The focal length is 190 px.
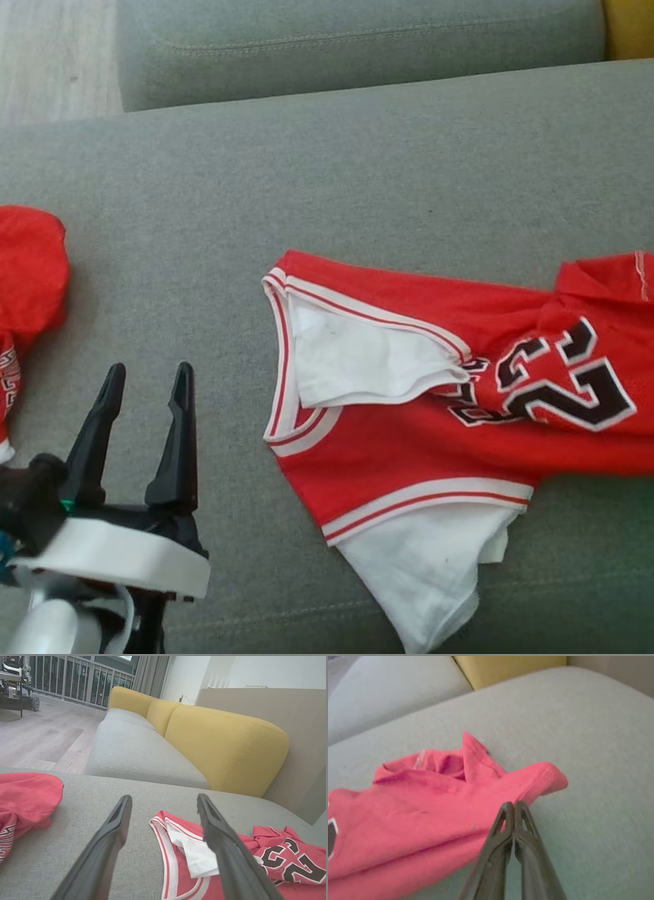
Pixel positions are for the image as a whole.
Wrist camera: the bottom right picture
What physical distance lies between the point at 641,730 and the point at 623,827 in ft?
0.550

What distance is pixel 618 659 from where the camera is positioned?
18.28 inches

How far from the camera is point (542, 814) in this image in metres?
0.211

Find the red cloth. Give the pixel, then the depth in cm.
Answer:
[398,821], 17.4 cm

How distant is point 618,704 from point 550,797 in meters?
0.230

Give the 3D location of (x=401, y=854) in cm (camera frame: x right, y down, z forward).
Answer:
(-6.8, 5.8, 14.9)

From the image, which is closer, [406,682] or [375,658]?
[406,682]

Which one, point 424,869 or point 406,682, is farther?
point 406,682

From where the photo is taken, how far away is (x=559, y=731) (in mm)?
298

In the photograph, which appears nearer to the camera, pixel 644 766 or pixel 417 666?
pixel 644 766

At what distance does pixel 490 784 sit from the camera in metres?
0.197

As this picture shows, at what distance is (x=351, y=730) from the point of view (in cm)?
60.9

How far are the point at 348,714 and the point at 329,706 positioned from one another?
0.613 feet

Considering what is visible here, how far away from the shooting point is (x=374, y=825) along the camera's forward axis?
17.6 cm

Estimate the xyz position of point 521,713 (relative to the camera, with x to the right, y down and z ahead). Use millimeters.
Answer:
(57, -117, 355)

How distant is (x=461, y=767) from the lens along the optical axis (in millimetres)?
250

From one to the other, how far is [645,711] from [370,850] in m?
0.404

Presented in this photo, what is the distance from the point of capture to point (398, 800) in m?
0.204
